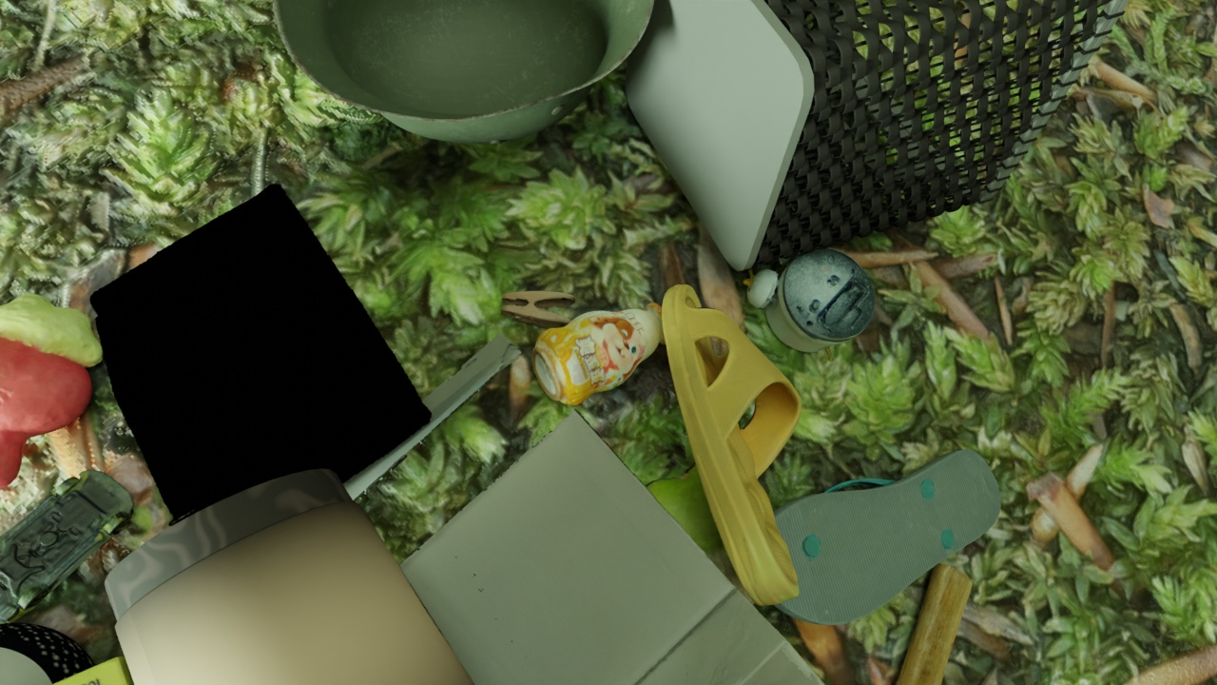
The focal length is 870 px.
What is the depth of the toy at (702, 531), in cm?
66.9
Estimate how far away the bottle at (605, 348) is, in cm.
68.3
